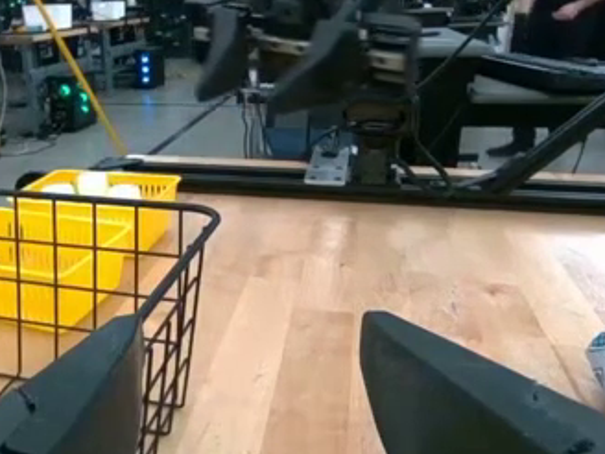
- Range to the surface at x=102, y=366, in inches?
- 3.0 inches
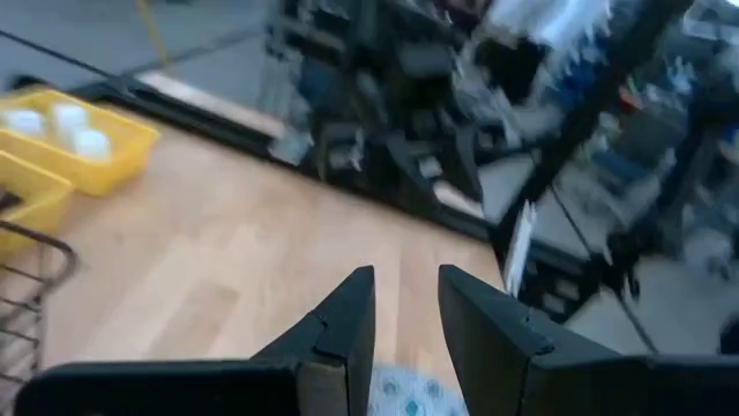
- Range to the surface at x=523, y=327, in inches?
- 2.6 inches
